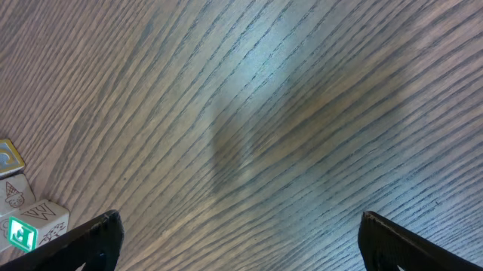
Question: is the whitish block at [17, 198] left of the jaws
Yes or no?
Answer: yes

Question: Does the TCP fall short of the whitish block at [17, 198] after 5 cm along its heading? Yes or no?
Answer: yes

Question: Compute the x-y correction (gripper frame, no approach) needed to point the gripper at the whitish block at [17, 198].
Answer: 20.6 cm to the left, 7.7 cm down

